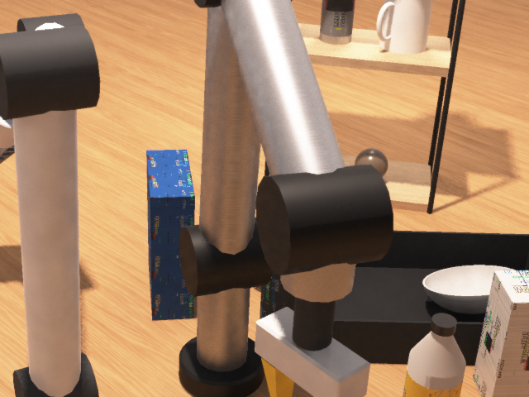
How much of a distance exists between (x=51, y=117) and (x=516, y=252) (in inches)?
38.62

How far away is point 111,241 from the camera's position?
155.9 centimetres

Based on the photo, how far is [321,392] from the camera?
33.88 inches

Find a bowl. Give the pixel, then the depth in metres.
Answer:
(462,285), 1.450 metres

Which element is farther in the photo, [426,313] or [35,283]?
[426,313]

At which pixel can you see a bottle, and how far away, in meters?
[436, 362], 1.062 meters

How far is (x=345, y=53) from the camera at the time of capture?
5.280 feet

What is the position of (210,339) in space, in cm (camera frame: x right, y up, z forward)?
(-7.3, -19.0, 118.5)

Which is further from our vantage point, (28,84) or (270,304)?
(270,304)

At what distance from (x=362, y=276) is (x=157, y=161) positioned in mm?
404

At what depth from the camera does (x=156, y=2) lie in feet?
9.425

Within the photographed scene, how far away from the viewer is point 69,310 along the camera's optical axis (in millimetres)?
905

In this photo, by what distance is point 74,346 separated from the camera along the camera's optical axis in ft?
3.099

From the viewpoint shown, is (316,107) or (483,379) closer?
(316,107)

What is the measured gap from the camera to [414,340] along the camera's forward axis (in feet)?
4.183

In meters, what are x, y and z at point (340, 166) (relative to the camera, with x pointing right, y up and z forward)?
(0.071, 0.030, 0.818)

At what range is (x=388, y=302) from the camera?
1.427 m

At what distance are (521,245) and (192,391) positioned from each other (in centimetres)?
64.1

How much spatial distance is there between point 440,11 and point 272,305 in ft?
6.332
